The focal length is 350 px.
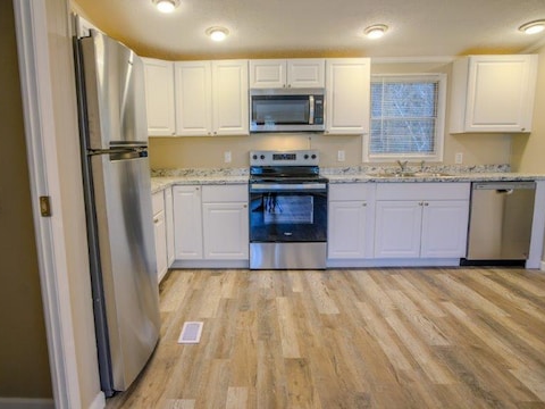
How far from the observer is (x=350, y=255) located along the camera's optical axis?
366 centimetres

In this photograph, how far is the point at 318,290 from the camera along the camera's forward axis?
3.11m

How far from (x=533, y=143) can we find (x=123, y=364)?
4.29 metres

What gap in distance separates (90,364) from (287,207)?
2.29 metres

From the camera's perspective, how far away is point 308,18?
308cm

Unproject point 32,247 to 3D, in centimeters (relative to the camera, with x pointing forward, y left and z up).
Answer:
(141, 103, -18)

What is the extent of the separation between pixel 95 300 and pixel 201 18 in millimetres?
2459

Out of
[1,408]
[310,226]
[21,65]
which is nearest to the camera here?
[21,65]

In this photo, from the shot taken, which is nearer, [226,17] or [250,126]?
[226,17]

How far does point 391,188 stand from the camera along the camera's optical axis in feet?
11.7

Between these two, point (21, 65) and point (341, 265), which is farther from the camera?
point (341, 265)

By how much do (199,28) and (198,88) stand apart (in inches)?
23.2

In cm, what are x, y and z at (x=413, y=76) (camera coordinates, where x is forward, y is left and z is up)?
(404, -154, 141)

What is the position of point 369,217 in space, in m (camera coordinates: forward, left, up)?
(3.62, -0.96, -0.13)

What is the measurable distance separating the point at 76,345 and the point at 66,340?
11cm

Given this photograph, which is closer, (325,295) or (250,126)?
(325,295)

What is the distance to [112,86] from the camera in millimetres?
1561

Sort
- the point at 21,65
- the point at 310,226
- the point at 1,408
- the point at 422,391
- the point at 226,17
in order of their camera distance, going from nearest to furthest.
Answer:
1. the point at 21,65
2. the point at 1,408
3. the point at 422,391
4. the point at 226,17
5. the point at 310,226

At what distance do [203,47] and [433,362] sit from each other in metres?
3.24

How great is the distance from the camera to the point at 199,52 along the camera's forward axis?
11.7 ft

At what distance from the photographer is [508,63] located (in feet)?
12.3

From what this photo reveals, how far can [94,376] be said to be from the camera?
159 centimetres

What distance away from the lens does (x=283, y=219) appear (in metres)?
3.52
